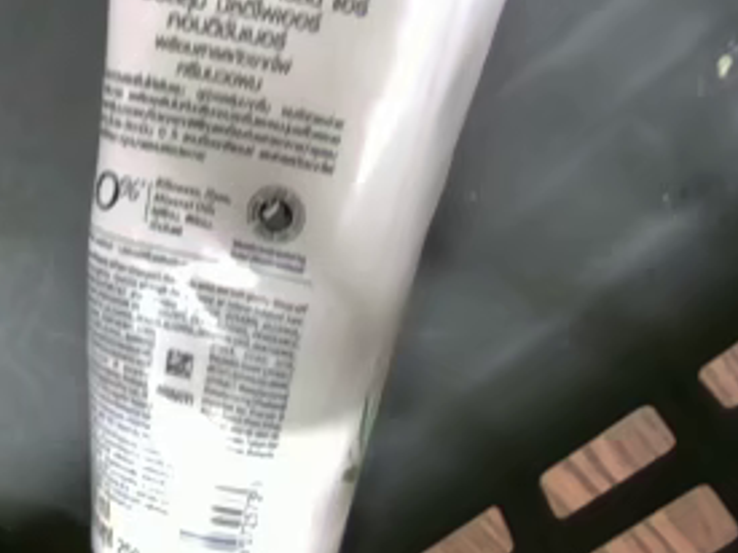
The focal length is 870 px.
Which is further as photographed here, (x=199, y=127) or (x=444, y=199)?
(x=444, y=199)

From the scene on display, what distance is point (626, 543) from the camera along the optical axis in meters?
0.16

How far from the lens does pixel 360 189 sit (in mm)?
126

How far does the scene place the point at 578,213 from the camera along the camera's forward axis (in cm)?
18.1

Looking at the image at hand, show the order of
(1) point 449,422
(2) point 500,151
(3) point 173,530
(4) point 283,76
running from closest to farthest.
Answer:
(4) point 283,76
(3) point 173,530
(2) point 500,151
(1) point 449,422

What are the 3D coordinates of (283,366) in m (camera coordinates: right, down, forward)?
(-0.014, 0.014, 0.136)

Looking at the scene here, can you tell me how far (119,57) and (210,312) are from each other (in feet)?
0.13

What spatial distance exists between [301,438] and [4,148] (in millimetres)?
86

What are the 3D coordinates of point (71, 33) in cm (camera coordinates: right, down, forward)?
(-5.6, -4.6, 16.1)

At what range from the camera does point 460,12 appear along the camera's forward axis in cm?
12.0

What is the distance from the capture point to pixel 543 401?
0.19 meters

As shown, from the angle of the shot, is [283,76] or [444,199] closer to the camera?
[283,76]

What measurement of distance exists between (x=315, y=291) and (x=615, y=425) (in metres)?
0.08

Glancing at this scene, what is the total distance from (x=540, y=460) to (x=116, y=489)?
8.8cm

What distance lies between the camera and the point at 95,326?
0.14 meters

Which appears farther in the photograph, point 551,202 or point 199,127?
point 551,202

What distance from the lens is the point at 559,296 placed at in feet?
0.62

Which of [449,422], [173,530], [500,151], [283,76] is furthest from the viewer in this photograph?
[449,422]

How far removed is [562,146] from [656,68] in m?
0.02

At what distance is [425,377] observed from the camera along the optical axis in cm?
19.4

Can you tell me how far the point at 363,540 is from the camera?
0.662ft

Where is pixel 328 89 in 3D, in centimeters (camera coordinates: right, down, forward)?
(-0.6, -2.5, 12.0)
